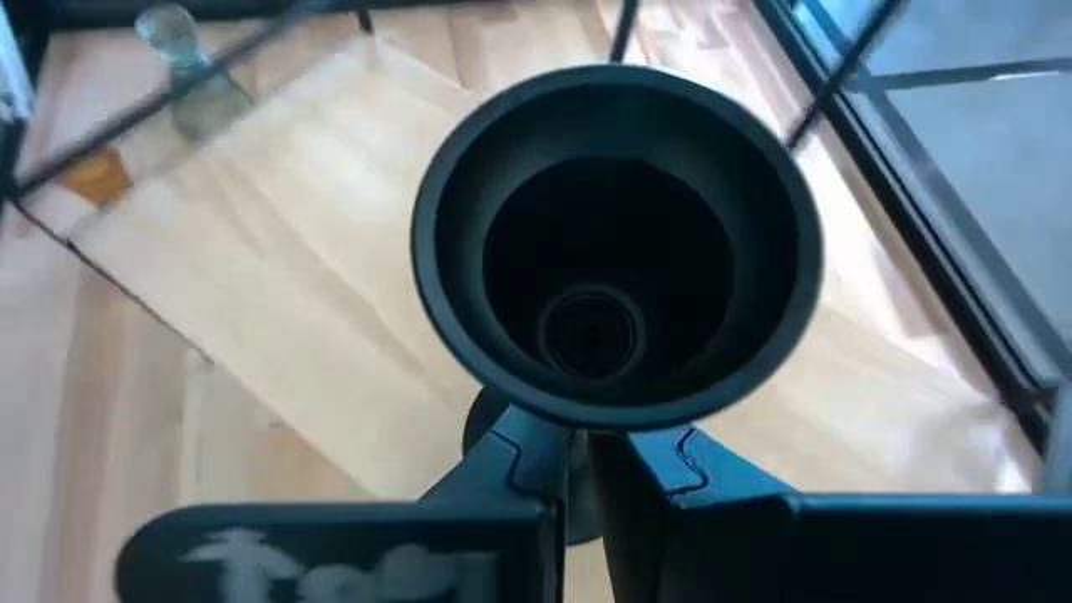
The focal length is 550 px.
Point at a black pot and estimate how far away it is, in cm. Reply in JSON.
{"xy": [620, 240], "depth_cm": 10.2}
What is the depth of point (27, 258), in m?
0.406
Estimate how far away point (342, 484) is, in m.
0.347
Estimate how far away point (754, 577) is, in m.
0.045
